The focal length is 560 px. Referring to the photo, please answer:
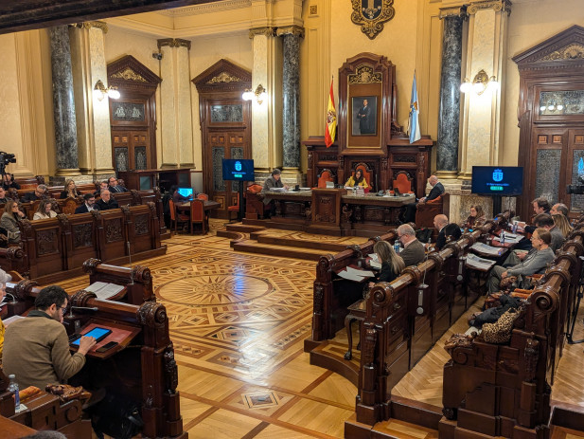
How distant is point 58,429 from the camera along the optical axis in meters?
3.18

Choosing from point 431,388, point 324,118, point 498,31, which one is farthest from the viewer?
point 324,118

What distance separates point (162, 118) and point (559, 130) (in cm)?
964

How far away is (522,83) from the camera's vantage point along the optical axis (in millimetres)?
11125

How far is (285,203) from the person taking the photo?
12070 mm

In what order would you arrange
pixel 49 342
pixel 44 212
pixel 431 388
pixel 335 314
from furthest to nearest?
pixel 44 212 > pixel 335 314 > pixel 431 388 > pixel 49 342

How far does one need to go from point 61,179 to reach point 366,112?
22.9ft

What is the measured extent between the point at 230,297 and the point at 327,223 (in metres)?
3.95

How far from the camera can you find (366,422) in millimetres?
4327

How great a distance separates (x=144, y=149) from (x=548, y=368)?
39.4 ft

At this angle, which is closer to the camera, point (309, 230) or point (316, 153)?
point (309, 230)

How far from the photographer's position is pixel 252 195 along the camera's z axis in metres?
12.5

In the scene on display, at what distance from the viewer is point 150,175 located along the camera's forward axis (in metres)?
13.4

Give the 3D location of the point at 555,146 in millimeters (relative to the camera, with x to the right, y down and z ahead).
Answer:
(5181, -1436, 10995)

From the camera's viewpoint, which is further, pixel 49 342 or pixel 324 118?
pixel 324 118

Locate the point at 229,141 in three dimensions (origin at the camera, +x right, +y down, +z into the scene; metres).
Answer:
(-1.68, -2.09, 14.95)

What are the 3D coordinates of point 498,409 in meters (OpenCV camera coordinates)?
(1.46, 1.34, 3.96)

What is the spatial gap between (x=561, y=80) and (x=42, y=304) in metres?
10.3

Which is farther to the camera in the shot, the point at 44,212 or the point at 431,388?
the point at 44,212

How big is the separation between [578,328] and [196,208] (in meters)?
8.36

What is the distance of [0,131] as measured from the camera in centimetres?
1174

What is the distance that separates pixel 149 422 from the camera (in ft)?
13.3

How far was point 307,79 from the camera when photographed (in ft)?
44.9
